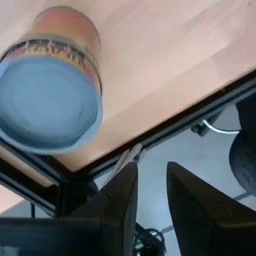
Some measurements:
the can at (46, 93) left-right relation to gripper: left
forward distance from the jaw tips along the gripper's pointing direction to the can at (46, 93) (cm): 3
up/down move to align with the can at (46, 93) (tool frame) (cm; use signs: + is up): 3
